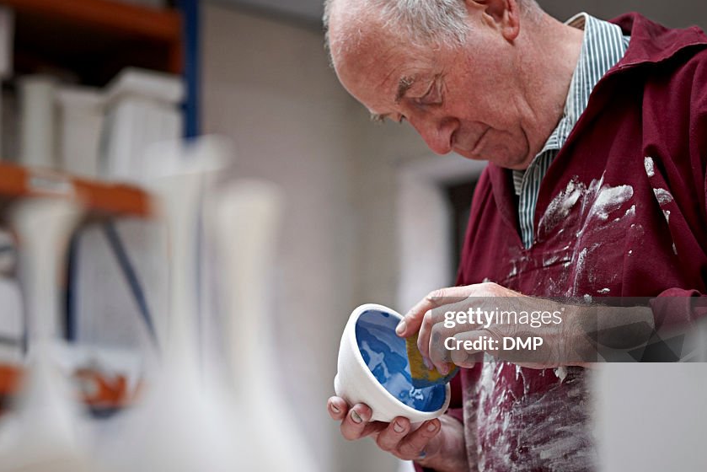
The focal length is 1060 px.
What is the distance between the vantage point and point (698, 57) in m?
1.39

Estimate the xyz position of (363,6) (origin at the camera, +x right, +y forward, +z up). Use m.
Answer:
(0.01, 1.47, 0.32)

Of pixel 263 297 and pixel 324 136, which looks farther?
pixel 324 136

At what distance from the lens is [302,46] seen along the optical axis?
408 cm

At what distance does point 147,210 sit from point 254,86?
116 centimetres

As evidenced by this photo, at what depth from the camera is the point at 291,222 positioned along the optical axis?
3.95 m

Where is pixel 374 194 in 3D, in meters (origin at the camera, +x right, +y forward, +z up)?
(0.08, 4.05, 0.16)

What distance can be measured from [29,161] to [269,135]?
127 cm

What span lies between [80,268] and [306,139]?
137cm

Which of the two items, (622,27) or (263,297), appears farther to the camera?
(622,27)

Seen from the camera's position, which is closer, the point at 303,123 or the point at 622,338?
the point at 622,338

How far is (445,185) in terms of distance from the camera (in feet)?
13.2

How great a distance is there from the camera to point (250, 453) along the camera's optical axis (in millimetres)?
578

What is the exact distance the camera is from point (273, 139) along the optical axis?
3955 millimetres

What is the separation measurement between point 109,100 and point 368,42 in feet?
5.38

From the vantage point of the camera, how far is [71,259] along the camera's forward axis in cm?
290

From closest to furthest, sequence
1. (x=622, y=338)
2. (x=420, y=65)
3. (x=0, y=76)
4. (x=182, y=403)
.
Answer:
(x=182, y=403), (x=622, y=338), (x=420, y=65), (x=0, y=76)

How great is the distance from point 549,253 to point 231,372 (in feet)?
3.14

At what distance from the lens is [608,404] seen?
1014 millimetres

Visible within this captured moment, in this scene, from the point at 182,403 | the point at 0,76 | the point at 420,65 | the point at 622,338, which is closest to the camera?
the point at 182,403

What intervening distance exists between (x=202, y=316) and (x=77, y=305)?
2319 mm

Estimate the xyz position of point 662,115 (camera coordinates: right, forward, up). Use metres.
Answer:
(0.40, 1.38, 0.16)

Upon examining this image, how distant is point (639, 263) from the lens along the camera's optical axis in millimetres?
1342
